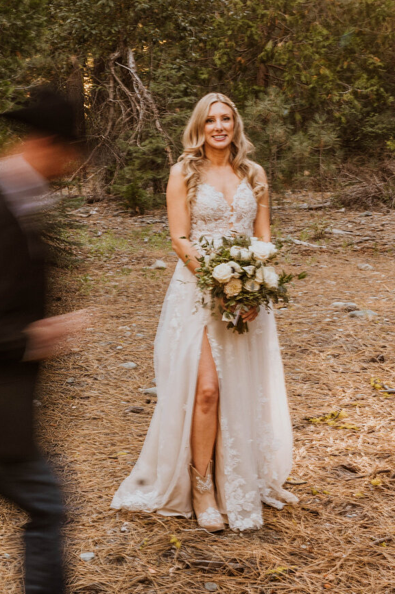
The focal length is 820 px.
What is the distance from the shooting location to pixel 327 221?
14.0 meters

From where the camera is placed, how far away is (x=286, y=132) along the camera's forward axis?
16998mm

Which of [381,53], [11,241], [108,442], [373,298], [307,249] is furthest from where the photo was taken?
[381,53]

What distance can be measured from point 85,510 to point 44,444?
0.93 meters

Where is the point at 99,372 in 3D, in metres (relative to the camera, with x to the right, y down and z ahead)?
(-0.79, 0.59, 6.77)

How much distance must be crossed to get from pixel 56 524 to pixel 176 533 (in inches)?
59.5

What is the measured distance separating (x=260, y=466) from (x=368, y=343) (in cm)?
312

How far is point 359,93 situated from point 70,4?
8.65 m

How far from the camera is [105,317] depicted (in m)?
8.38

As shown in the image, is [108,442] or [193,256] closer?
[193,256]

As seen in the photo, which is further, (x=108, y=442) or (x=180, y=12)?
(x=180, y=12)

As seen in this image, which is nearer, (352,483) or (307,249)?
(352,483)

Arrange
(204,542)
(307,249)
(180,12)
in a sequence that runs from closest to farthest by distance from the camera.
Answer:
1. (204,542)
2. (307,249)
3. (180,12)

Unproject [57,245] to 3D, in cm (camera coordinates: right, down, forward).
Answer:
(-151, -57, 892)

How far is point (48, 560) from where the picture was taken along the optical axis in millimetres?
2762

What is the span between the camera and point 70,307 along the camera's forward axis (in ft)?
28.5

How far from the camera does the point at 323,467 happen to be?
487cm

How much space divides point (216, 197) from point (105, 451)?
1.86m

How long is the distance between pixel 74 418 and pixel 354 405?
1.92m

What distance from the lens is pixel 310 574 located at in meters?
3.82

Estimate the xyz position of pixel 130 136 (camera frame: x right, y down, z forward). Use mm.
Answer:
(-1169, -2802, 14218)

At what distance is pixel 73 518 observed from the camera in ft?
14.1

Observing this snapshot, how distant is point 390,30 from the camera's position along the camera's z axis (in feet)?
65.1
